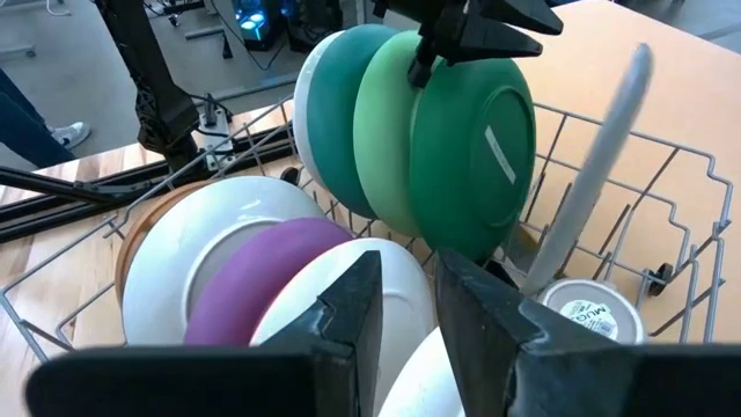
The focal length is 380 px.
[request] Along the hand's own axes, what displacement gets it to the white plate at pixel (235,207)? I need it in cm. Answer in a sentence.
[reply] The TCP reaches the white plate at pixel (235,207) after a tool-frame translation of 12.4 centimeters to the left, 6.0 centimeters down and 21.1 centimeters forward.
